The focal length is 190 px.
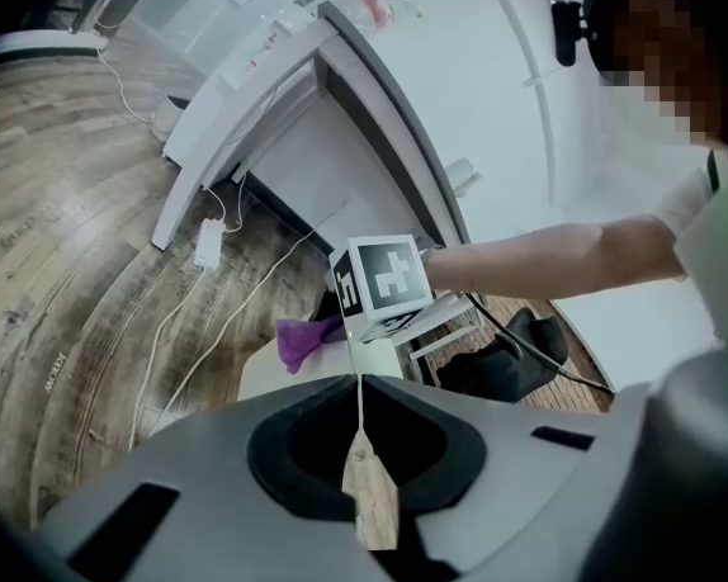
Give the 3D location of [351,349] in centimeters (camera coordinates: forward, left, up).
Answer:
(30.4, 1.9, -9.5)

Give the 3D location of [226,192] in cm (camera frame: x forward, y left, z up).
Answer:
(80.1, 71.9, 51.6)

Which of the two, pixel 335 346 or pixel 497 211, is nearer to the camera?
pixel 335 346

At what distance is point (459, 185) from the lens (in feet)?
2.278

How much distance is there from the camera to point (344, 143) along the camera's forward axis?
91.6 cm

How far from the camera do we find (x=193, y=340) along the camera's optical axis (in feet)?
1.336

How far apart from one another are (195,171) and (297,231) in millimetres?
958

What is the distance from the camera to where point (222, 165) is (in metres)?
0.621

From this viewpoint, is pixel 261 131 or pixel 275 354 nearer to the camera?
pixel 275 354

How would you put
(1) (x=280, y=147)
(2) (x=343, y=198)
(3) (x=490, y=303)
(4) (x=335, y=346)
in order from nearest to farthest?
(4) (x=335, y=346) → (1) (x=280, y=147) → (2) (x=343, y=198) → (3) (x=490, y=303)

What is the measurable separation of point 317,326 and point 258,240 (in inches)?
31.61

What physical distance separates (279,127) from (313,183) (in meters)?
0.377

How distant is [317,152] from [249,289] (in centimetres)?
84.6

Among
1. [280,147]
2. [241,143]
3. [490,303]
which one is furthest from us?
[490,303]

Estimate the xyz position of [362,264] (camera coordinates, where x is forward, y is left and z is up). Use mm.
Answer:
(140, 1, 20)

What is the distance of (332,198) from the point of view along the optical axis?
1.146 meters

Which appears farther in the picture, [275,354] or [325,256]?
[325,256]

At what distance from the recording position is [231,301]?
57.9cm

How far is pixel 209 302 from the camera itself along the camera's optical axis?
50.5 cm

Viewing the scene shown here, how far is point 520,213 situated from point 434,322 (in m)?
1.514

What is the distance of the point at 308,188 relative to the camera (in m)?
1.069

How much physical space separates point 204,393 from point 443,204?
0.813 metres

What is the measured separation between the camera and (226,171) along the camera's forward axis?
2.448ft
